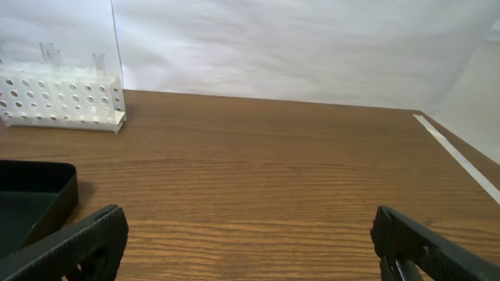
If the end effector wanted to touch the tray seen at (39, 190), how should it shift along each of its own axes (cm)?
left 25.7 centimeters, down 12.3 centimeters and forward 16.5 centimeters
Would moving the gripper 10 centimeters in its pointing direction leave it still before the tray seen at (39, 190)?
yes
